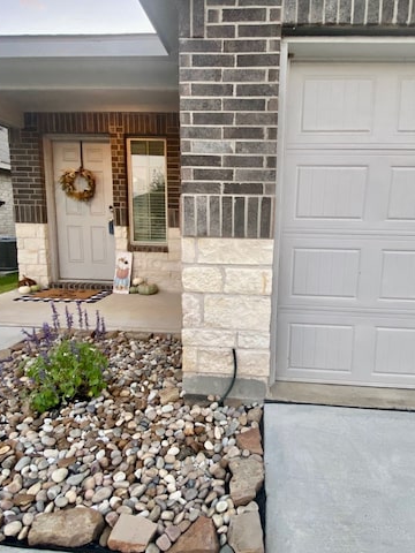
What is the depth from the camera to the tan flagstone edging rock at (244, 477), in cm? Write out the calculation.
Opposite edges: (246, 457), (245, 504)
True size across the view ≈ 21.3 cm
Size in pixels = √((246 − 245)² + (504 − 457)²) = 47 px
Focal length ≈ 340 px
Distance from the camera = focal length × true size ÷ size in pixels = 340 × 21.3 ÷ 47 = 154.1 cm
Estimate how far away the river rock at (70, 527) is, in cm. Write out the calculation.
Opposite edges: (30, 527), (103, 527)
True size across the view ≈ 27.3 cm
Size in pixels = 103 − 30 = 73 px
Distance from the camera = focal length × true size ÷ size in pixels = 340 × 27.3 ÷ 73 = 127.2 cm
